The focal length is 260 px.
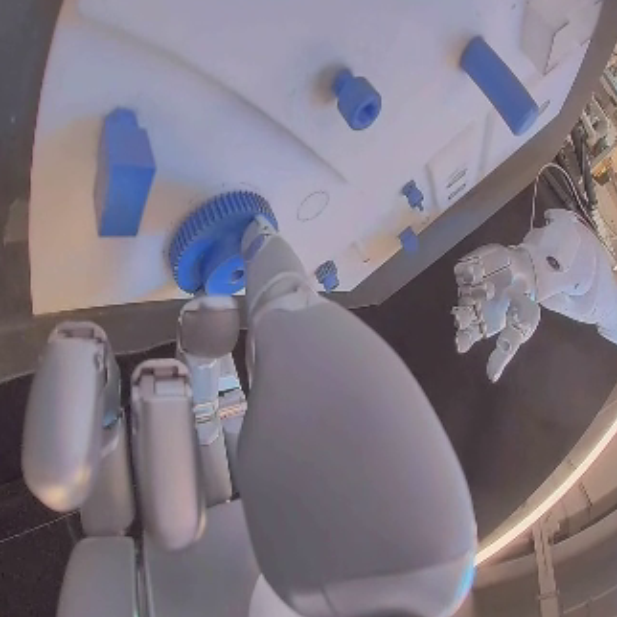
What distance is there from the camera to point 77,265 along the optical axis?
0.274 feet

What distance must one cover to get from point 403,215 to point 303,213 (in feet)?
0.478

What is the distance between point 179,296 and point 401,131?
0.513 ft

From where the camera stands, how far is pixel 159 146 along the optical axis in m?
0.073

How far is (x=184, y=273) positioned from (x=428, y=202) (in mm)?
252

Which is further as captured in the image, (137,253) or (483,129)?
(483,129)

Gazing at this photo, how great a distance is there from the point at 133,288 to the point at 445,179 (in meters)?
0.255

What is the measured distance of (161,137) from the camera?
71 mm

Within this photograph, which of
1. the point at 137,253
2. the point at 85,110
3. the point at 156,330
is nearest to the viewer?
the point at 85,110

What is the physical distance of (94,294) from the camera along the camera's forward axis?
0.103 m

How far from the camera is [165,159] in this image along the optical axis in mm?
79

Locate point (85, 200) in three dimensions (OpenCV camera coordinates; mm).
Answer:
(-77, -33, 67)

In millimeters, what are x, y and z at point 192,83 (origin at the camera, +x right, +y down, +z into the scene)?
(-33, -57, 64)

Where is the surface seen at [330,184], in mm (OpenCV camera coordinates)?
(14, -60, 152)

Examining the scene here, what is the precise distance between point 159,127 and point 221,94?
2.2 cm

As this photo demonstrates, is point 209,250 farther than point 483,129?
No

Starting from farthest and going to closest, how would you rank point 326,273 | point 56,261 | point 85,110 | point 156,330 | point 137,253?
point 326,273
point 156,330
point 137,253
point 56,261
point 85,110

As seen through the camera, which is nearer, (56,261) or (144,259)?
(56,261)

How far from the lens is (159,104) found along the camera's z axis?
0.062 meters

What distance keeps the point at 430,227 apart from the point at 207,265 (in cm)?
33.9

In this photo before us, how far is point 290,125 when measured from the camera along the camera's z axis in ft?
0.283

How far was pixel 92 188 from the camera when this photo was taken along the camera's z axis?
0.219 feet

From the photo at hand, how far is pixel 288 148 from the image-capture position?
111 millimetres
